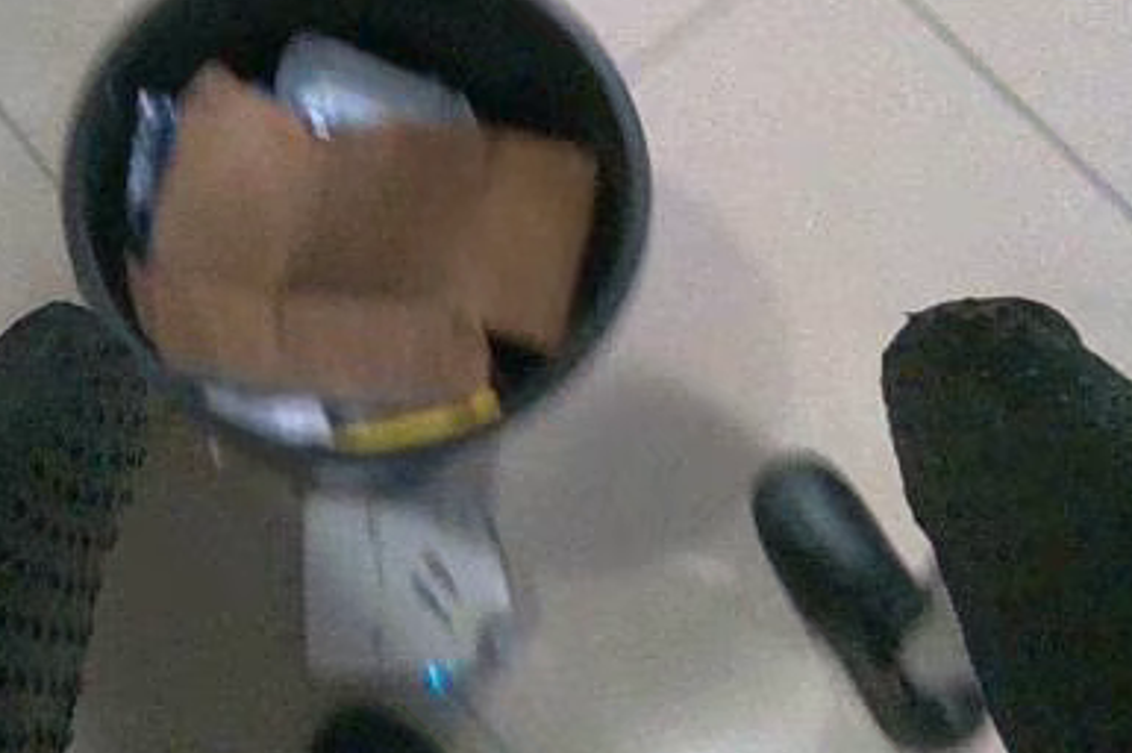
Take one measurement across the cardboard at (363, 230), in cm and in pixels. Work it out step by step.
Real size ≈ 12.9 cm
Endpoints: (328, 394), (386, 126)
Size in the image = √((386 - 328)² + (394 - 126)²) = 274 px
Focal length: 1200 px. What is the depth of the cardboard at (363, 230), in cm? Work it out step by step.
Distance from the camera = focal length × real size / size in the image = 1200 × 12.9 / 274 = 56.5 cm
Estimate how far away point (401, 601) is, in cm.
64.5
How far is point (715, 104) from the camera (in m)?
0.790
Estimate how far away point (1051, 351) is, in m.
0.087
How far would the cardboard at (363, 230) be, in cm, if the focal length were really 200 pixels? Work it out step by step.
Distance from the camera = focal length × real size / size in the image = 200 × 12.9 / 274 = 9.4 cm
